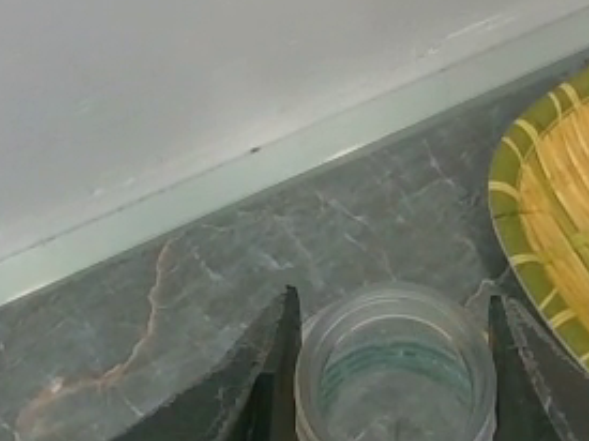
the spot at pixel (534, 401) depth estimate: 4 in
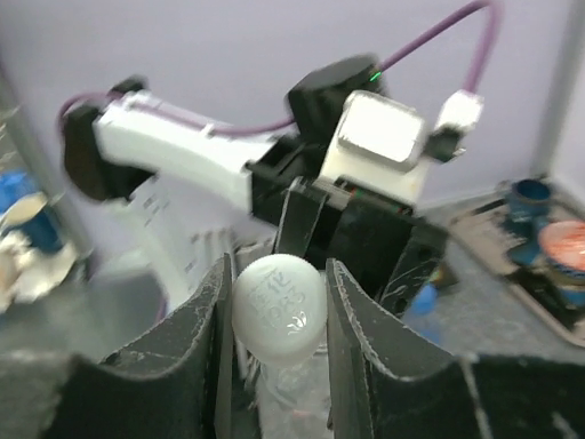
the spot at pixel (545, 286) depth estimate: 29 in
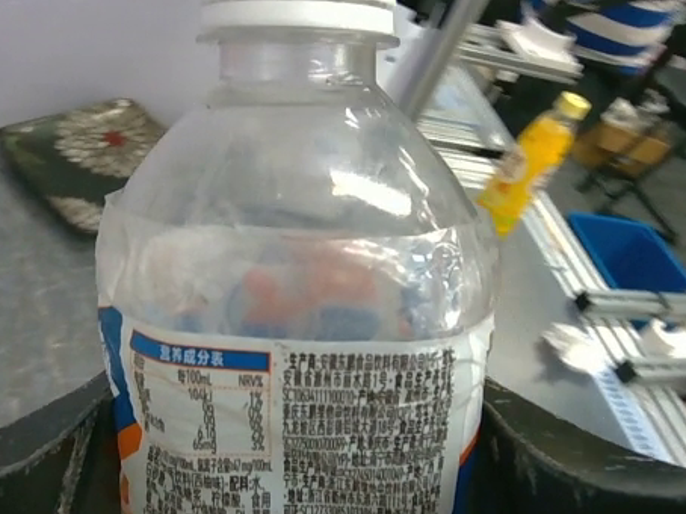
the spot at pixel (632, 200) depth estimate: 114 in
